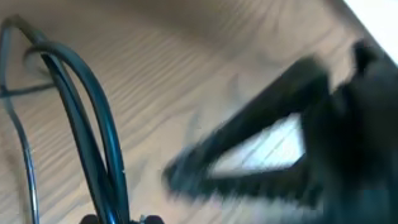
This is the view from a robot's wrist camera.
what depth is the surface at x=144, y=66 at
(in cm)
35.9 cm
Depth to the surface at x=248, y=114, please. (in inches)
6.7 in
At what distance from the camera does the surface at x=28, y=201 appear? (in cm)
26.2 cm
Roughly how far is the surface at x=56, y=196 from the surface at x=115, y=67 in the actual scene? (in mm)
117 mm
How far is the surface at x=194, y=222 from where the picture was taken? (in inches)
14.3 in
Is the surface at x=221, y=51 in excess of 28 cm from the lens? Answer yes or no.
Yes
